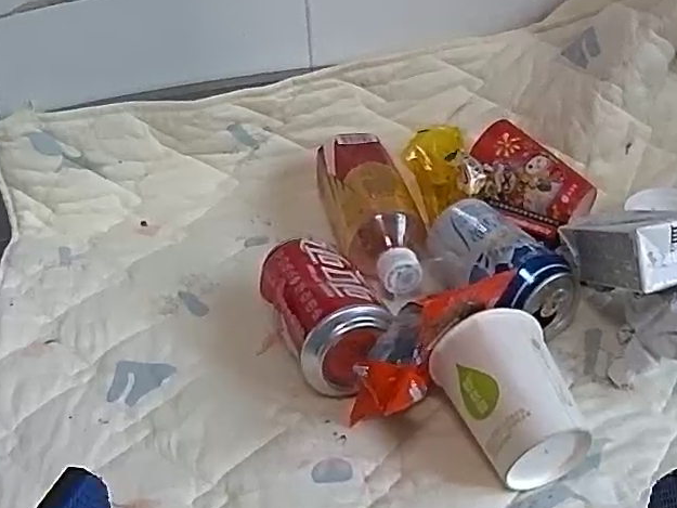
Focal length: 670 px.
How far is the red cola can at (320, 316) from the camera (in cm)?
40.3
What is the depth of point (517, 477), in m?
0.342
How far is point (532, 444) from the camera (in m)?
0.319
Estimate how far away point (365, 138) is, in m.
0.590
